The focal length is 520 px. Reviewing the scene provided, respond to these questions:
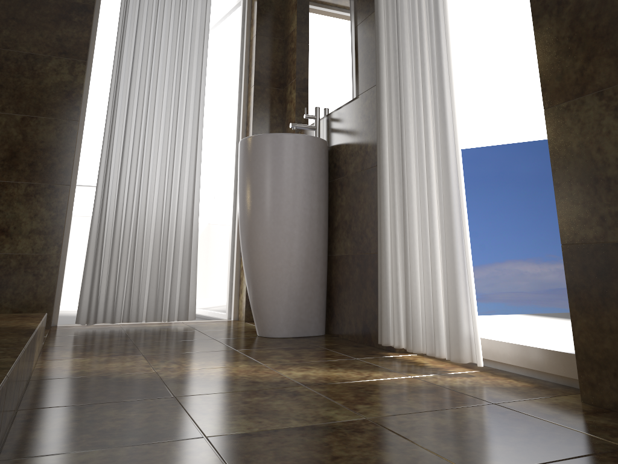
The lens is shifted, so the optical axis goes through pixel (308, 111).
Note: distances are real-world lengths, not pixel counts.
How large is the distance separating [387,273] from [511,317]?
2248 mm

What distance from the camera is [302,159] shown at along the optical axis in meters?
2.43

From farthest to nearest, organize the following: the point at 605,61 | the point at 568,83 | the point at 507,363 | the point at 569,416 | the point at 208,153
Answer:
the point at 208,153
the point at 507,363
the point at 568,83
the point at 605,61
the point at 569,416

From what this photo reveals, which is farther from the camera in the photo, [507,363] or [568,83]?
[507,363]

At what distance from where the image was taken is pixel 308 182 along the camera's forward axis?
2.41m

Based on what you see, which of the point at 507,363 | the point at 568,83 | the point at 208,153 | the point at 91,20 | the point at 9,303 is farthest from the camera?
the point at 208,153

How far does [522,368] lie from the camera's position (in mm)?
1533

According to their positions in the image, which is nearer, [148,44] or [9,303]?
[9,303]

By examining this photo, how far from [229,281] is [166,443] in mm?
2326

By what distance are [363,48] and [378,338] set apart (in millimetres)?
1253

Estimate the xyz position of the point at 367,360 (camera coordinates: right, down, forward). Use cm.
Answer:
(19, 83, 174)

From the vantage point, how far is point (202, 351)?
191 cm

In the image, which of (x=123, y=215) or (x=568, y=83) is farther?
(x=123, y=215)

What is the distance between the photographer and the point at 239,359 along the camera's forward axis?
5.78 feet

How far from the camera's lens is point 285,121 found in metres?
3.34

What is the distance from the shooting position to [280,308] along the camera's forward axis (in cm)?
230

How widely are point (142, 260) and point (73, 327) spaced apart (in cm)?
45

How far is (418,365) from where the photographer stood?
1.66m

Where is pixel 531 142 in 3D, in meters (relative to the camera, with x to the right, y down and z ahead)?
(6.56, 0.90, 15.39)

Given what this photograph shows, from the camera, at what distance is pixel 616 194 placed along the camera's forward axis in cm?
120

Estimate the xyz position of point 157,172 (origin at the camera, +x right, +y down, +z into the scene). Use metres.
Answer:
(-0.86, 0.35, 2.98)

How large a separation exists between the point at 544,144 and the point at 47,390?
51.7 feet

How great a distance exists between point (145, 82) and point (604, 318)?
2559mm
